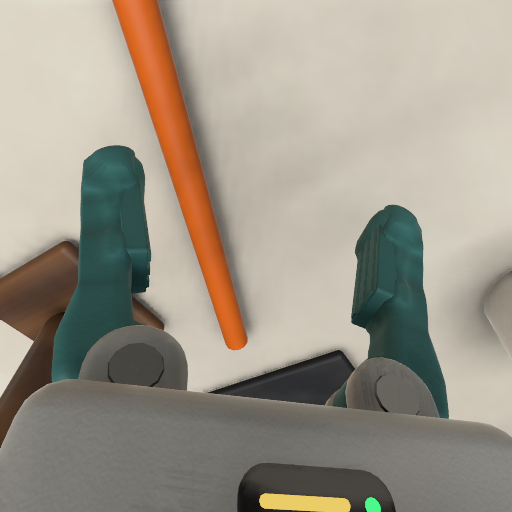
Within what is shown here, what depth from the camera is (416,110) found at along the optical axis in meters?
0.165

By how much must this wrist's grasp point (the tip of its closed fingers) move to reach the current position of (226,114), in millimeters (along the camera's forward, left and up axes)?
(46, 15, 47)

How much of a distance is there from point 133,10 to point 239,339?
18.8 cm

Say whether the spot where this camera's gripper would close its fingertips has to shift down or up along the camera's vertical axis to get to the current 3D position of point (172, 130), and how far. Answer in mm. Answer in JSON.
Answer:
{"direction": "up", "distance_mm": 36}

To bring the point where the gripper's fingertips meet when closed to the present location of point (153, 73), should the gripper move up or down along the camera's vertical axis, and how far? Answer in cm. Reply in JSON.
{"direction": "up", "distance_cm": 5.4}

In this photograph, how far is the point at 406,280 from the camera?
10.2cm

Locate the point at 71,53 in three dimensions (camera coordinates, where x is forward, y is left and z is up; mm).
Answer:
(153, 77, 84)

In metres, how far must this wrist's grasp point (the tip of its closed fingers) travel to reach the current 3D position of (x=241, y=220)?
0.083

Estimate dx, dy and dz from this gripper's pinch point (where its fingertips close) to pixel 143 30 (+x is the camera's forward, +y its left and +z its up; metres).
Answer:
(0.012, 0.042, 0.065)

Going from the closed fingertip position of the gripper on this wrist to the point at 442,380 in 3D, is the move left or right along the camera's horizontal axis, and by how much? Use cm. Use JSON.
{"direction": "right", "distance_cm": 4.0}

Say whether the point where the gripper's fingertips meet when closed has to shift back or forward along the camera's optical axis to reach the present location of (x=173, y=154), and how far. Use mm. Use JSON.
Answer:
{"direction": "forward", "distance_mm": 42}

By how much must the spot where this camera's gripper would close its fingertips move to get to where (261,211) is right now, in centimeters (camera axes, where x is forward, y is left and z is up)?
(7.9, -0.2, 0.7)

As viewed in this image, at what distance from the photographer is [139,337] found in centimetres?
6.8

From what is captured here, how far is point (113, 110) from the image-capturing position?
168 millimetres

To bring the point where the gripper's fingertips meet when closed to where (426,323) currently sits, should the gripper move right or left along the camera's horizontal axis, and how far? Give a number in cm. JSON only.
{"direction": "right", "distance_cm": 4.1}

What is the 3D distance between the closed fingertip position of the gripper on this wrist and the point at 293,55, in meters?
0.074

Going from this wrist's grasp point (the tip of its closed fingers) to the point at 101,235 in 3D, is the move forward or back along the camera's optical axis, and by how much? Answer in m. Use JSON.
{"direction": "back", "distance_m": 0.037}

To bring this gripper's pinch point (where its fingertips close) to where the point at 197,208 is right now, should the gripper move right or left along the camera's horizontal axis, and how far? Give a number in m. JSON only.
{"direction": "left", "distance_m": 0.030}
